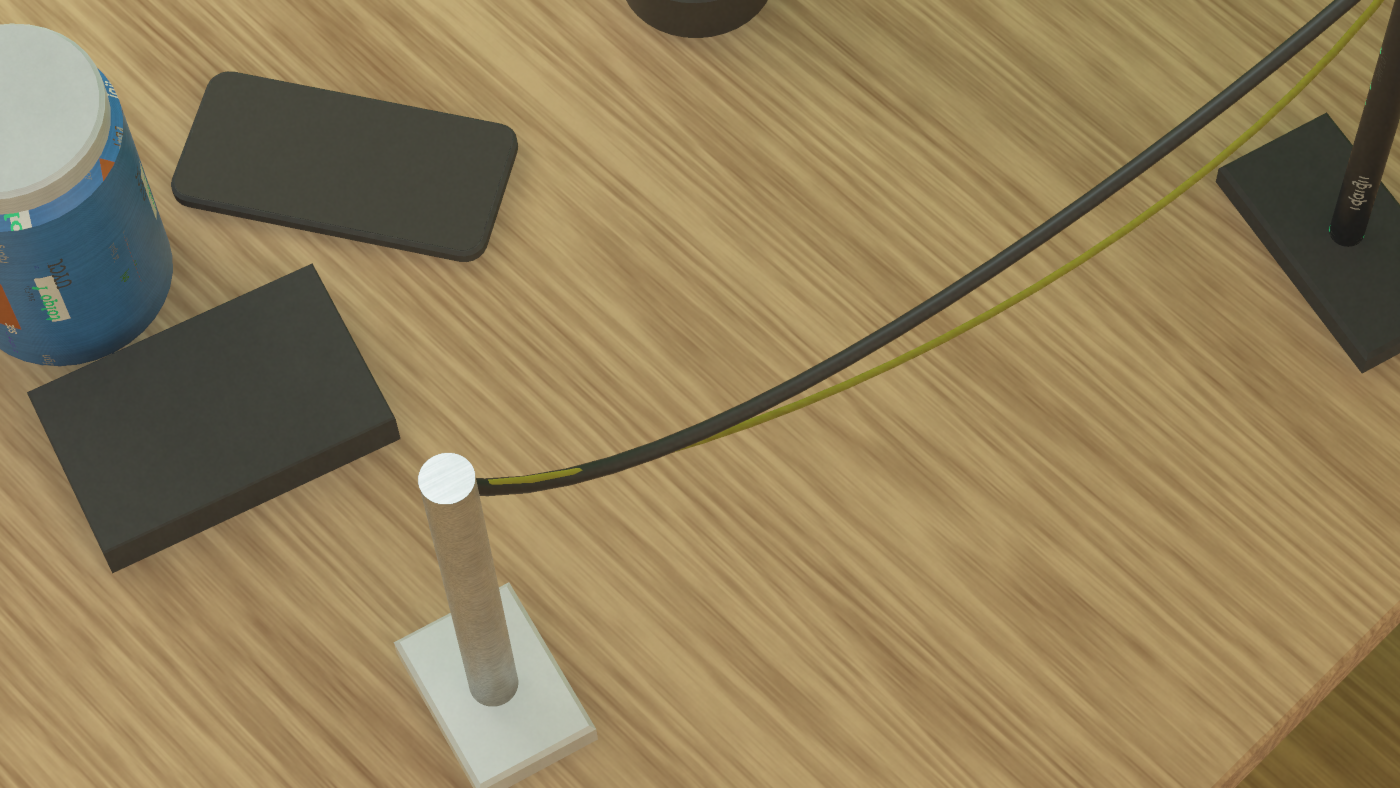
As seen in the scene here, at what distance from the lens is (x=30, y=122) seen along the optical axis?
1.229 meters

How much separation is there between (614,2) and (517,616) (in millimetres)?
308

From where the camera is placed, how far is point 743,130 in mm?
1380

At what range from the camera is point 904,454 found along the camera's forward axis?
130.4 cm

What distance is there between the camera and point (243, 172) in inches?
53.84

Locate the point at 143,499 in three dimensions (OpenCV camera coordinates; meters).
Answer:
(-0.226, 0.043, 1.282)

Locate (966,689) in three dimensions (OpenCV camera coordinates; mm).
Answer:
(106, 117, 1255)

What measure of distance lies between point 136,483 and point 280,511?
60 mm

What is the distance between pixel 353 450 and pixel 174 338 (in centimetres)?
9.0

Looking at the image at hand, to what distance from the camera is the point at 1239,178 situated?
1.343 metres

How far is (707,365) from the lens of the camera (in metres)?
1.326

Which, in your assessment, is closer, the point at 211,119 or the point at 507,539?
the point at 507,539

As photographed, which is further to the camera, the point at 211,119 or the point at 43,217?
the point at 211,119

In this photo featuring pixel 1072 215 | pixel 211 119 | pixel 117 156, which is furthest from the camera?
pixel 211 119

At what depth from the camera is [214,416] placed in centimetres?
129.9

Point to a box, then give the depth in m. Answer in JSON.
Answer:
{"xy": [213, 417], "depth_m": 1.299}

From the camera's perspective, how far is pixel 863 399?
1.316 m

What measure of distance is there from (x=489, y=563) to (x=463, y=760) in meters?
0.127
